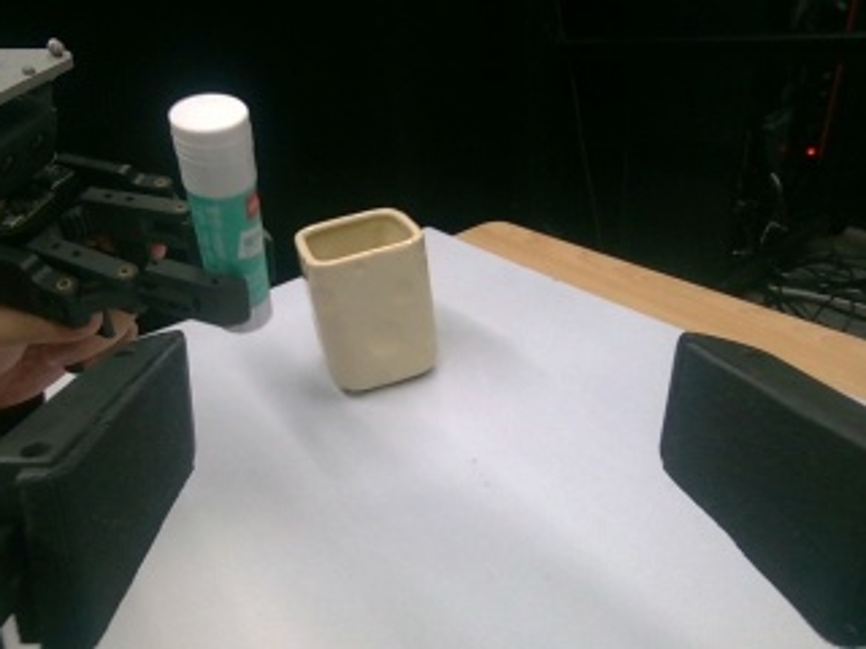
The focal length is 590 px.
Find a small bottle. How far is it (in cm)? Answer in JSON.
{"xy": [209, 117], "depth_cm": 19.3}
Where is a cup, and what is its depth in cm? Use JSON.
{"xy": [393, 325], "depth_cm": 40.4}
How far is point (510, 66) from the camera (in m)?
1.344
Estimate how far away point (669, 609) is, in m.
0.258
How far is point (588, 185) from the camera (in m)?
1.514
